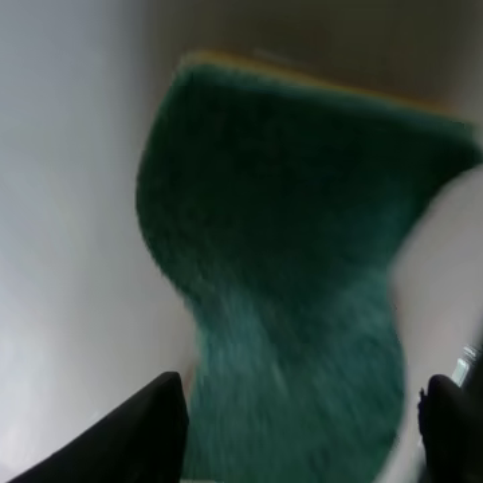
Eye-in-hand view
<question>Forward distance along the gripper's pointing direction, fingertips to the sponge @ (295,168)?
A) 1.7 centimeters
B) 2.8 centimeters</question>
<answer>A</answer>
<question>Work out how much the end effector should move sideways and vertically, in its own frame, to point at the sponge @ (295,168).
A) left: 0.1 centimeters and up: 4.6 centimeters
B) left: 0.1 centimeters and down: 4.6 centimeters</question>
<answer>A</answer>
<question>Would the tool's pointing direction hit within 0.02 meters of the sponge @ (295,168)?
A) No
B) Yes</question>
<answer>A</answer>
